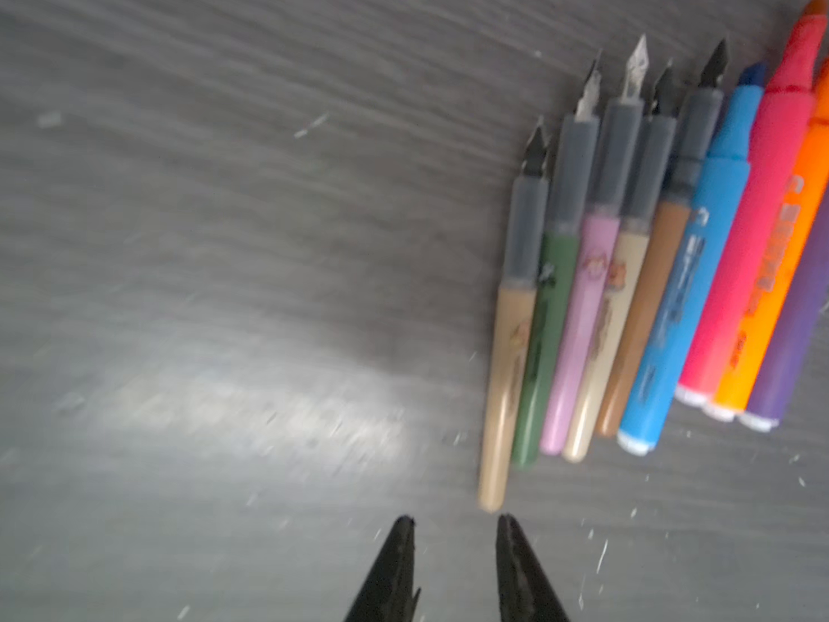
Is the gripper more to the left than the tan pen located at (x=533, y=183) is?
yes

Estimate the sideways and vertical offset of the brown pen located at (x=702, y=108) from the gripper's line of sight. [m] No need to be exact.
0.07 m right, 0.09 m up

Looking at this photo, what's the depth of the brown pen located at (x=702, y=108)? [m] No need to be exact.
around 0.11 m

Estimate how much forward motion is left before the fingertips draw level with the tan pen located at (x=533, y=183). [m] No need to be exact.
around 0.05 m

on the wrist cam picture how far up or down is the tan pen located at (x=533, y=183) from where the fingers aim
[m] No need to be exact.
0.07 m up

